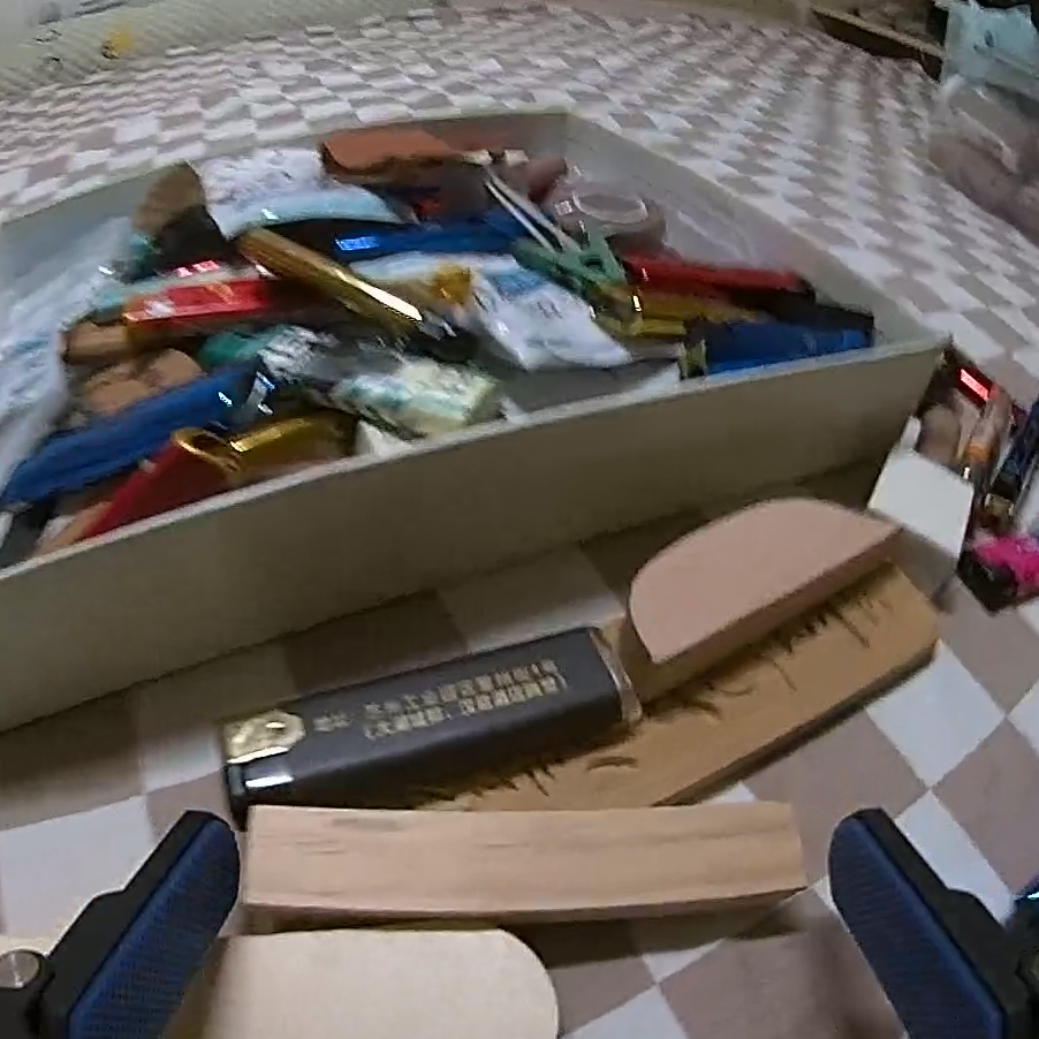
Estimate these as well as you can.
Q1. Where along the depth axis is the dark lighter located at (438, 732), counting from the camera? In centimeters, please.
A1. 12.7 cm

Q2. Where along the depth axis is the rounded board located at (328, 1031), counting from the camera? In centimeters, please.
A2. 9.4 cm

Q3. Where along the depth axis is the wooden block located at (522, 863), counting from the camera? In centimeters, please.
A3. 11.1 cm

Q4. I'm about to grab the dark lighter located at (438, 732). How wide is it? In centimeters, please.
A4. 2.3 cm

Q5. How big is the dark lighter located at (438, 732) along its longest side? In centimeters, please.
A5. 7.9 cm

